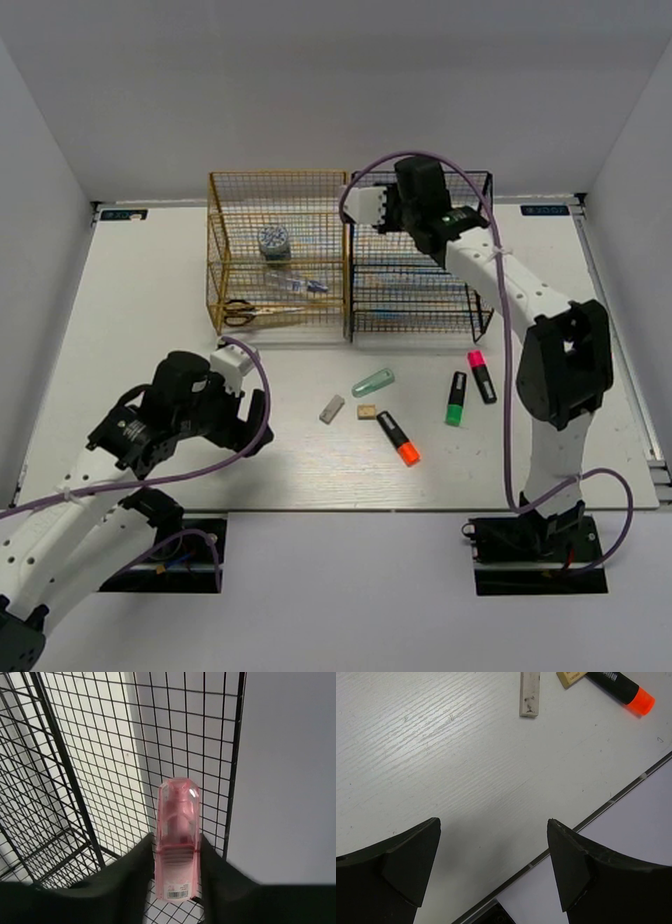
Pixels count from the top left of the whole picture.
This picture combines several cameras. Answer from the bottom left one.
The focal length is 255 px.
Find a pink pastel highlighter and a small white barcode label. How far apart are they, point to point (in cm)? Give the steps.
Pink pastel highlighter: at (179, 823), depth: about 13.0 cm
Small white barcode label: at (179, 893), depth: about 14.7 cm
Gap in the image plane: about 4.2 cm
Depth gap = 14.7 - 13.0 = 1.7 cm
Straight-line distance = sqrt(gap in the image plane^2 + depth gap^2) = sqrt(4.2^2 + 1.7^2) = 4.5 cm
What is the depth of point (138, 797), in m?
0.469
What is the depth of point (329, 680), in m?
0.249
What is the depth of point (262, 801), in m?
0.378
